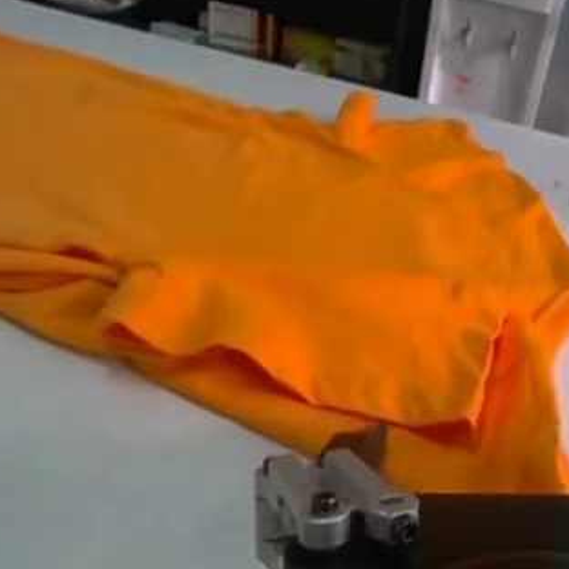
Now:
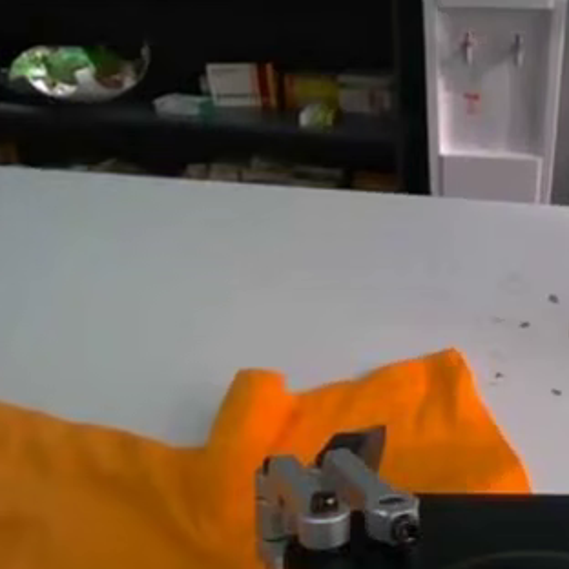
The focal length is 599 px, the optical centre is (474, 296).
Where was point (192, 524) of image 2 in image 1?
[315, 241]
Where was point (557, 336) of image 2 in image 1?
[558, 202]
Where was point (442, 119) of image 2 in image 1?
[431, 94]
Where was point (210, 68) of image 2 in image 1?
[212, 4]
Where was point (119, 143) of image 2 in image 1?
hidden
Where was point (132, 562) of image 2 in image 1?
[277, 251]
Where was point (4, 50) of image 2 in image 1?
out of view
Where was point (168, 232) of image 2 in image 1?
[250, 89]
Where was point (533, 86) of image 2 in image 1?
[519, 80]
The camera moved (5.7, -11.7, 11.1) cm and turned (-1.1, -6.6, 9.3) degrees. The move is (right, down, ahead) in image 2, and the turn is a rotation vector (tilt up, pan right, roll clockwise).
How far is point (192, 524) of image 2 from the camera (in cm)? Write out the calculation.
Same point in image 1: (315, 241)
Lens distortion: small
Without the rotation = (315, 241) rotated by (1.1, 6.6, -9.3) degrees = (379, 251)
Shift in y = 251 - 524 = -273 px
Pixels from centre = 251 - 296 = -45 px
Depth = (focal length * move down - pixels from centre * move ahead) / shift = (599 * (-11.7) - (-45) * 11.1) / (-273) = (-7008.3 - (-499.5)) / (-273) = -6508.8 / (-273) = 23.8 cm
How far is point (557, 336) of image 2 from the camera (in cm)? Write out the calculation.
Same point in image 1: (558, 202)
Lens distortion: small
Without the rotation = (558, 202) rotated by (1.1, 6.6, -9.3) degrees = (612, 170)
Shift in y = 170 - 336 = -166 px
Pixels from centre = 170 - 296 = -126 px
Depth = (focal length * move down - pixels from centre * move ahead) / shift = (599 * (-11.7) - (-126) * 11.1) / (-166) = (-7008.3 - (-1398.6)) / (-166) = -5609.7 / (-166) = 33.8 cm
